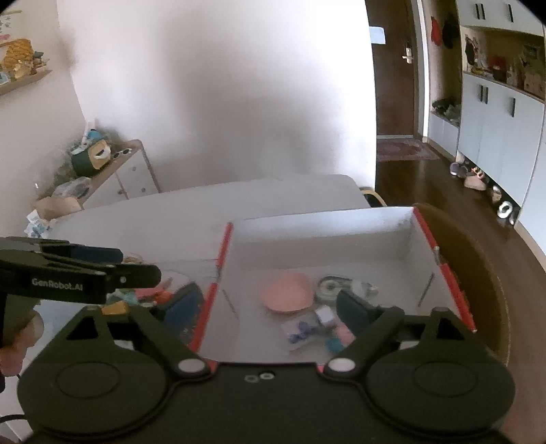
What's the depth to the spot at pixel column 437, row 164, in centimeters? Roughly 201.6 centimeters from the viewpoint.
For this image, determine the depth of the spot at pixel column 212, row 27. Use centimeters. 84.7 centimeters from the camera.
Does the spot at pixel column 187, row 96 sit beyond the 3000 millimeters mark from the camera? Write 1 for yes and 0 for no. 0
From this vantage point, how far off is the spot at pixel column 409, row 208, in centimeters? The camera is 31.8 centimeters from the spot at pixel column 409, row 208.
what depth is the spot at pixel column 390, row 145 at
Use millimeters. Around 2393 millimeters.
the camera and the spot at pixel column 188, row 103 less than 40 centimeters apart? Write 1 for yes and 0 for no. 0
